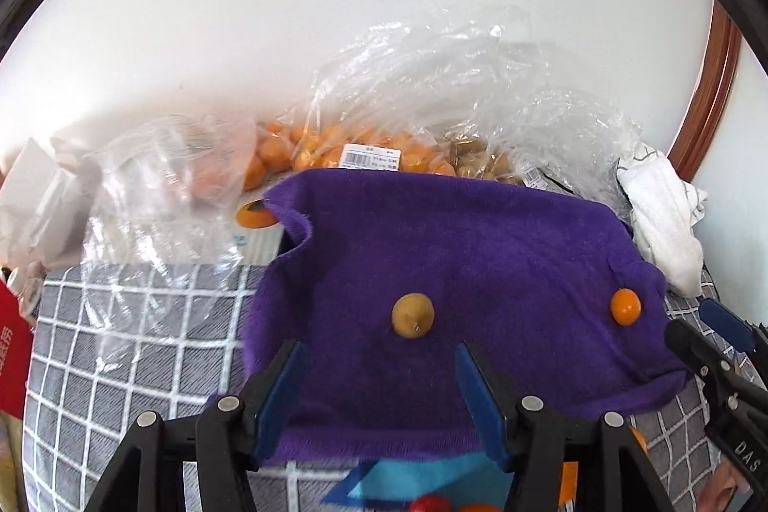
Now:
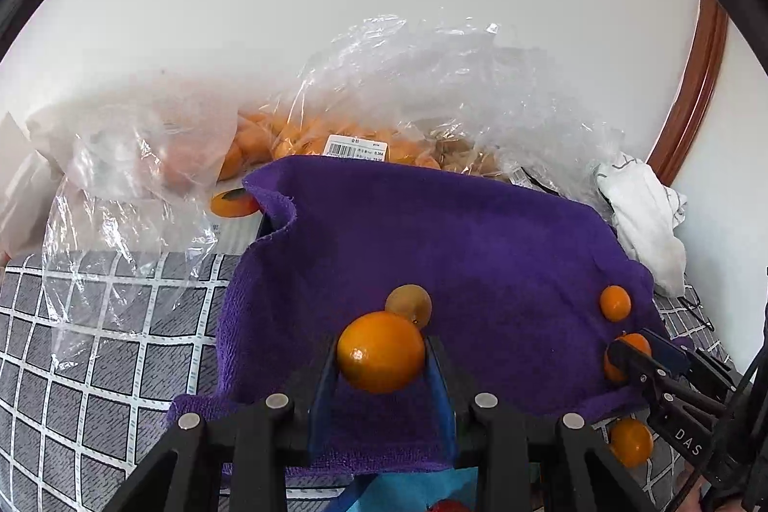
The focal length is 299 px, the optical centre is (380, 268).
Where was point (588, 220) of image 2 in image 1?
[603, 220]
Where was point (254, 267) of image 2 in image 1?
[275, 282]
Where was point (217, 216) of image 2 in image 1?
[244, 228]
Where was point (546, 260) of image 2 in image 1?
[557, 262]
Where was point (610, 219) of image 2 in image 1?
[627, 216]
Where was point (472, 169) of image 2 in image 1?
[485, 172]
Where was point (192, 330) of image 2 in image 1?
[223, 335]
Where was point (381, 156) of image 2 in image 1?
[395, 164]
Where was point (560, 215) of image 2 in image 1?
[573, 215]
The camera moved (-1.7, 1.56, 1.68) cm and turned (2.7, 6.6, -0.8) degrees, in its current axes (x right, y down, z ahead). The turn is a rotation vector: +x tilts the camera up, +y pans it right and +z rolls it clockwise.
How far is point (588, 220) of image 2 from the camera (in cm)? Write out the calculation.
In image 1: (603, 220)
Lens distortion: too large to triangulate
Estimated depth ≈ 26.7 cm
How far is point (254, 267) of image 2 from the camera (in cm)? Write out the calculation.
In image 1: (275, 282)
Lens distortion: too large to triangulate
Estimated depth ≈ 14.0 cm
